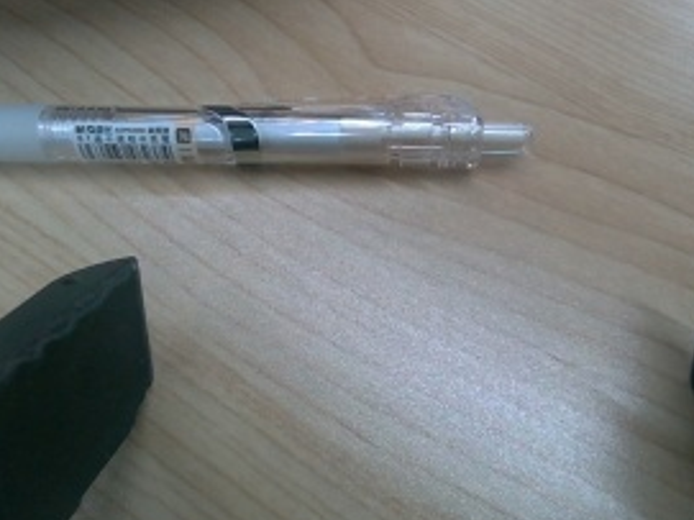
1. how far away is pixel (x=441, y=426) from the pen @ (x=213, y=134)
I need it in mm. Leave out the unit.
69
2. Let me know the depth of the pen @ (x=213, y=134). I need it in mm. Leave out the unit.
109
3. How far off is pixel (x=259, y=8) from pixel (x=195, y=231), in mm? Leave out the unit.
63
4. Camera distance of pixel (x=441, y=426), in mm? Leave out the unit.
93
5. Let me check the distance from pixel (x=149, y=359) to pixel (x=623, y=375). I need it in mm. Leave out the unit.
81
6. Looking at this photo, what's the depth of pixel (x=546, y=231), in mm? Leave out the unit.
107
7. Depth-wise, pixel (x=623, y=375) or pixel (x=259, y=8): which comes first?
pixel (x=623, y=375)
